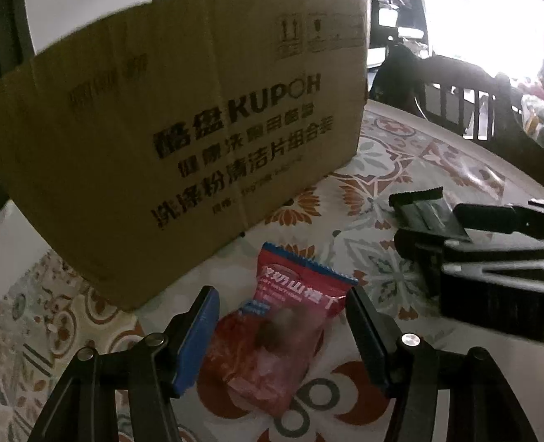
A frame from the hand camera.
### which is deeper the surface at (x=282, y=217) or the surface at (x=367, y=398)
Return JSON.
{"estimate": "surface at (x=282, y=217)"}

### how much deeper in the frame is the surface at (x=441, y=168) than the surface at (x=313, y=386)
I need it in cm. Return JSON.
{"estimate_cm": 10.0}

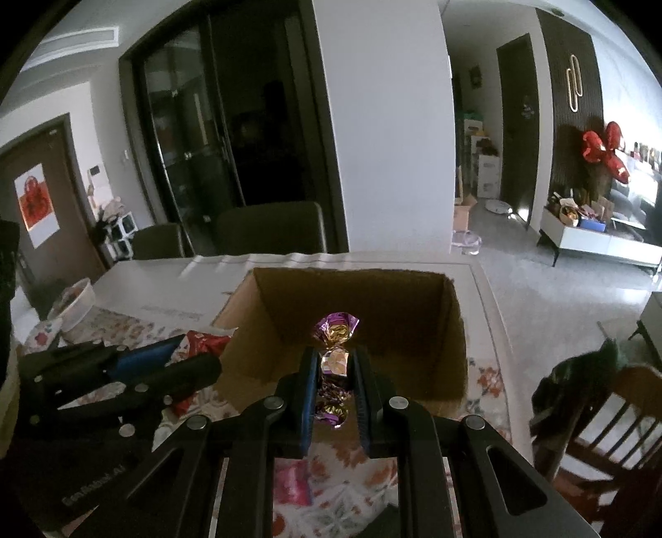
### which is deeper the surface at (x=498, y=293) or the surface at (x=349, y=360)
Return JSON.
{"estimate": "surface at (x=498, y=293)"}

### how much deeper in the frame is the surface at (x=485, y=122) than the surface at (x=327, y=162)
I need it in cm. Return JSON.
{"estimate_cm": 143.2}

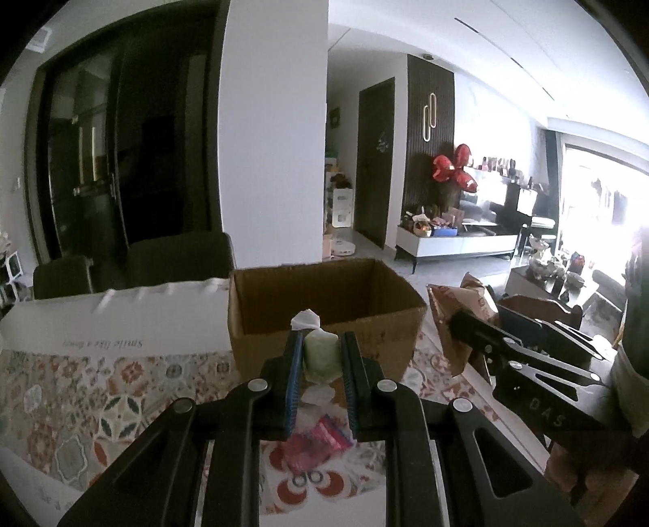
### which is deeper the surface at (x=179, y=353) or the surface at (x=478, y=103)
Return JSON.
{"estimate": "surface at (x=478, y=103)"}

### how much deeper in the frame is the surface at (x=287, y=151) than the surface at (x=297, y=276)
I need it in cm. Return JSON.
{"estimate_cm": 85.5}

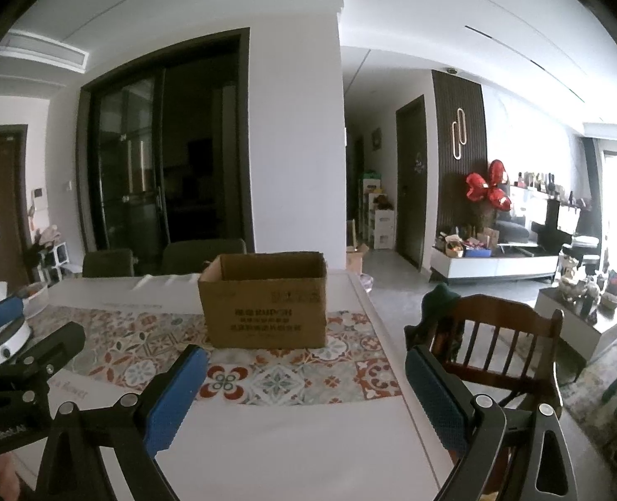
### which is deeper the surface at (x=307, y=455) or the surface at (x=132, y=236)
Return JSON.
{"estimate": "surface at (x=132, y=236)"}

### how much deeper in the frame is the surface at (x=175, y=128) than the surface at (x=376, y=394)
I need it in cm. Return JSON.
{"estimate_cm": 119.6}

